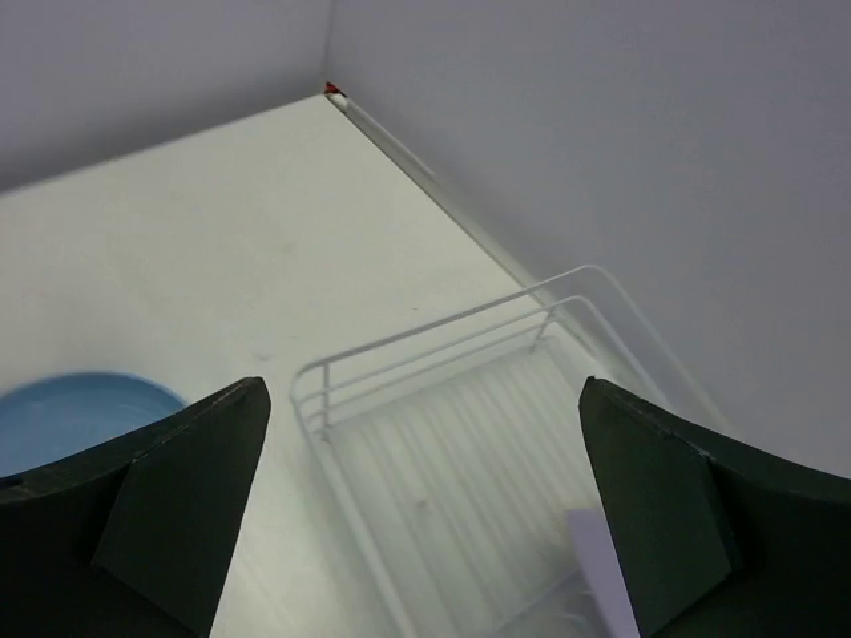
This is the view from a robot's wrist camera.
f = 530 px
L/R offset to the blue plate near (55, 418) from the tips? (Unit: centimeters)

28 centimeters to the left to line up with the blue plate near (55, 418).

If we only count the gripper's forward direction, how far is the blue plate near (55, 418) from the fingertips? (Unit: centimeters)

12 centimeters along the approach axis.

